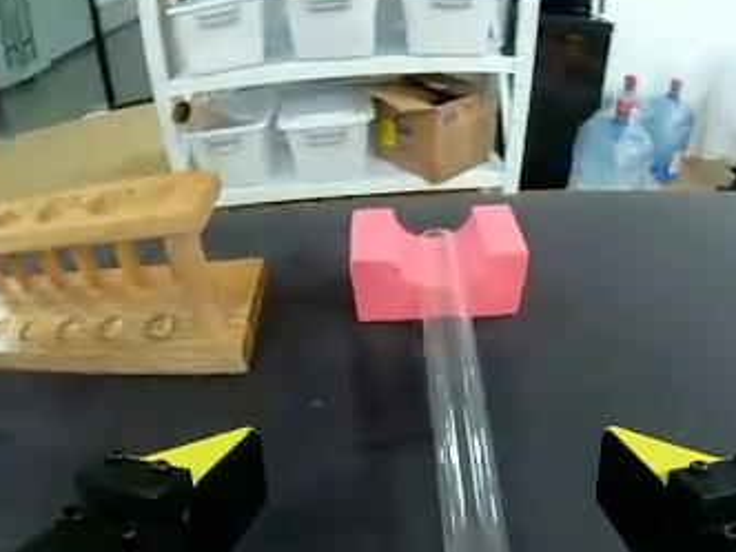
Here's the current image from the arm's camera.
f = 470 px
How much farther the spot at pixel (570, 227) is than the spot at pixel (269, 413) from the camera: 9.0 cm.
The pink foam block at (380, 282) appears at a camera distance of 21.2 cm.
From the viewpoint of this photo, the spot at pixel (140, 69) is 288.9 cm away.
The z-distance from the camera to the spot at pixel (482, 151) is 156.9 cm.
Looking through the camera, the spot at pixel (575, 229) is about 27.9 cm away.
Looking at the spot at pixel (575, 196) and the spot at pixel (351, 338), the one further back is the spot at pixel (575, 196).
